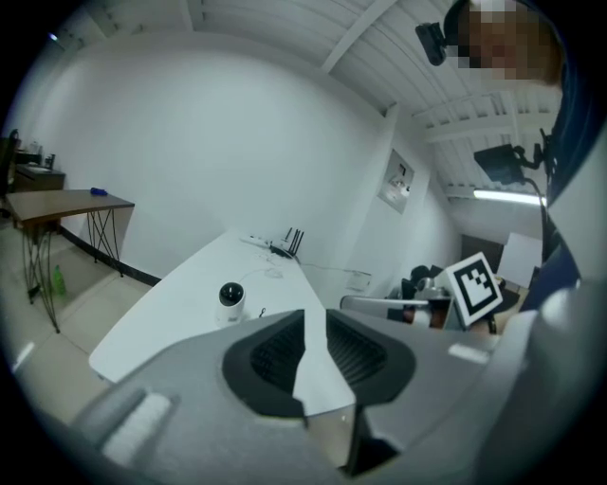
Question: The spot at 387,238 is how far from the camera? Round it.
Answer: Around 5 feet

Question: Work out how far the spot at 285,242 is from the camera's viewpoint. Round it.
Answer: Around 3 feet

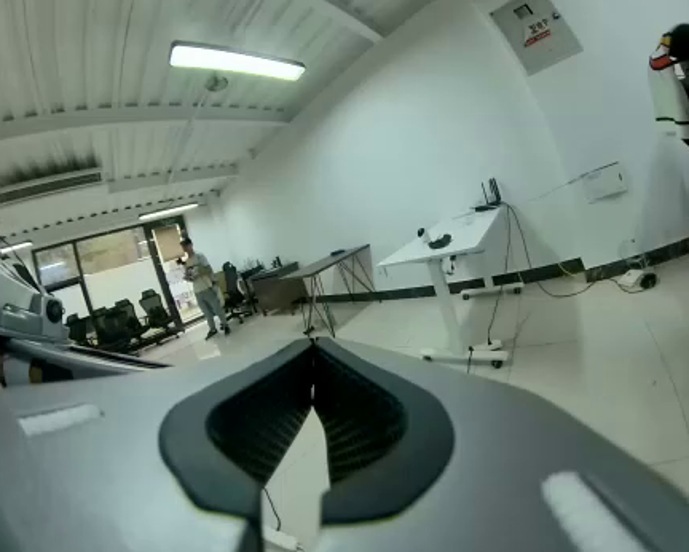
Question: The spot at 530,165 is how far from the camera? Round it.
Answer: Around 5 feet

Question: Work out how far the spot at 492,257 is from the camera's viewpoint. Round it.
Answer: Around 6 feet

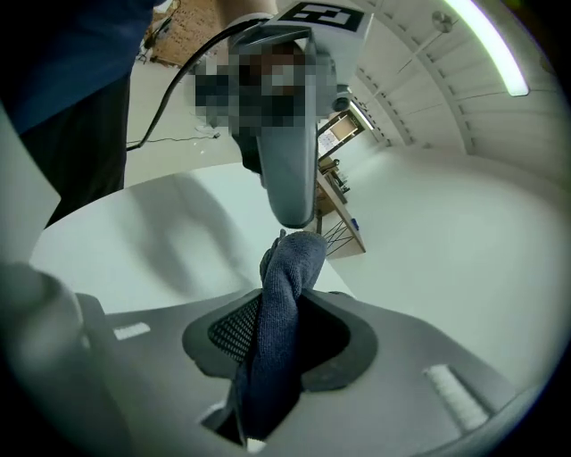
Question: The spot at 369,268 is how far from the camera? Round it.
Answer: Around 4 feet

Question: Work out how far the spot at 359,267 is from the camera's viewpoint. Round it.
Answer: Around 4 feet

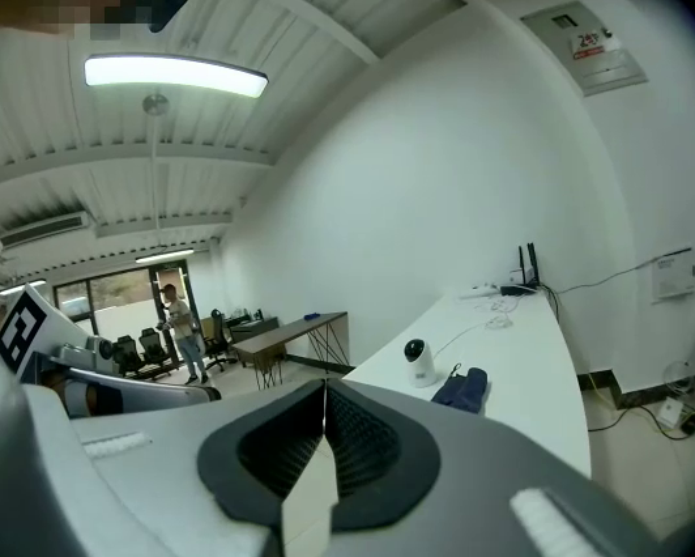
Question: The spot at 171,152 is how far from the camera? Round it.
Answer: Around 4 feet

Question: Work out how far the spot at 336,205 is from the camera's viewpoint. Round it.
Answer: Around 6 feet

